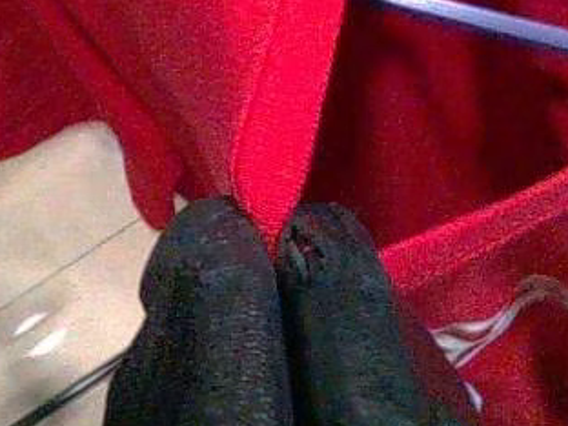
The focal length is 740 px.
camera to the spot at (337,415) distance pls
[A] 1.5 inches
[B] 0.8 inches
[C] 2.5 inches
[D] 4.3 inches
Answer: C
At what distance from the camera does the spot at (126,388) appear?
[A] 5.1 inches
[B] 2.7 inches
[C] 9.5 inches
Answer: B
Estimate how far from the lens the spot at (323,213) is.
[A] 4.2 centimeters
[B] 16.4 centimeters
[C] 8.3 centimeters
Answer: C
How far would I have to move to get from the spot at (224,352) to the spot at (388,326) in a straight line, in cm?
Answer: 1.6 centimeters
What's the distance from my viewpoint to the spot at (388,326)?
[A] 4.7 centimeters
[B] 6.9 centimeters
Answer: B
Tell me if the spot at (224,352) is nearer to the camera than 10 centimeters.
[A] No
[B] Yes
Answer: B
